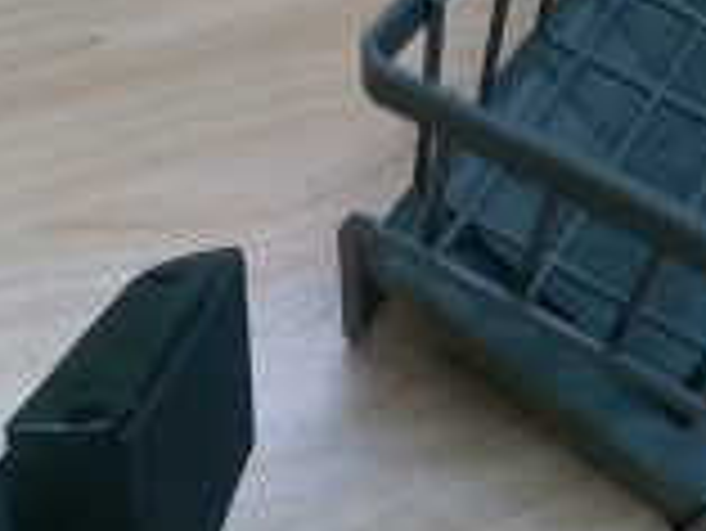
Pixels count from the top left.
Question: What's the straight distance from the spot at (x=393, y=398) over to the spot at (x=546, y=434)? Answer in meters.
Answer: 0.037 meters

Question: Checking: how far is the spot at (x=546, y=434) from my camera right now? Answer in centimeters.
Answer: 22.6 centimeters

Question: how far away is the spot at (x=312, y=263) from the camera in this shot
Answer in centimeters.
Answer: 24.8 centimeters

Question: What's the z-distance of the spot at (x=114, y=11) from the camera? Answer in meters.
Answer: 0.289 meters

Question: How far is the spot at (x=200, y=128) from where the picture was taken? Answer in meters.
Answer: 0.269 meters

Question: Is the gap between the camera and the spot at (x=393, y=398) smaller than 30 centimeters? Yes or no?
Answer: yes

